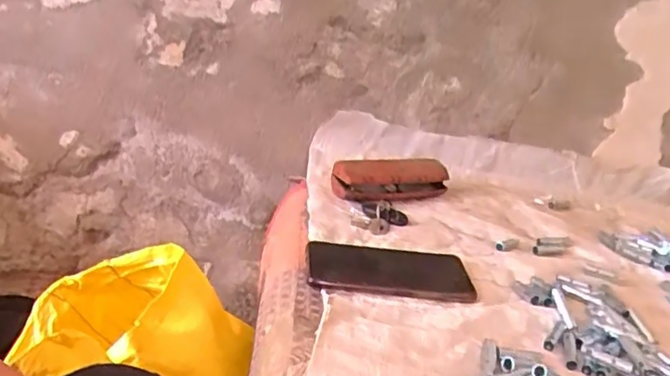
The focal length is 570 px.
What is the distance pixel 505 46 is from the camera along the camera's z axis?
2.374 feet

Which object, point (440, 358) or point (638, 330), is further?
point (638, 330)

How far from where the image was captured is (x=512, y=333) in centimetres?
52.5

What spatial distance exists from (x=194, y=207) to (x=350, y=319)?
45.1cm

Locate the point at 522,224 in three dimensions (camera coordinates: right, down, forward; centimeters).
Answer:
(24.0, 4.6, 73.1)

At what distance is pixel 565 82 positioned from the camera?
30.74 inches

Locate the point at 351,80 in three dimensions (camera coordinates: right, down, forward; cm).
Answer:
(2.2, -14.4, 76.8)

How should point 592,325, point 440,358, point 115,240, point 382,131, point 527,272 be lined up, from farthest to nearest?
point 115,240, point 382,131, point 527,272, point 592,325, point 440,358

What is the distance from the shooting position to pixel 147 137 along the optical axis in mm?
813

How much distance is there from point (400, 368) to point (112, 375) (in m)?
0.204

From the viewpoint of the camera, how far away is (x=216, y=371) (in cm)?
58.3

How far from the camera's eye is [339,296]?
54.0 centimetres

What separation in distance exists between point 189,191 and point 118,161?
10.9cm

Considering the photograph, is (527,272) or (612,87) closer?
(527,272)

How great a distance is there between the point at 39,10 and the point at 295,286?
0.509 m

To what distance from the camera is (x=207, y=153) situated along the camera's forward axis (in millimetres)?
823

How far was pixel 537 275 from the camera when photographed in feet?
2.007

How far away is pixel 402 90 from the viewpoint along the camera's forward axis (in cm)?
78.1

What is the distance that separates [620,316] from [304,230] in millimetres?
333

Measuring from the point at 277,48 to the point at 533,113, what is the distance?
1.275 ft

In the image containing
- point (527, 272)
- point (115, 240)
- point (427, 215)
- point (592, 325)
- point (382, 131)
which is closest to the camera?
point (592, 325)

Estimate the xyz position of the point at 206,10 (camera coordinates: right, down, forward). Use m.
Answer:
(-0.166, -0.230, 0.742)

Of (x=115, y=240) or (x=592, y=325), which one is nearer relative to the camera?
(x=592, y=325)
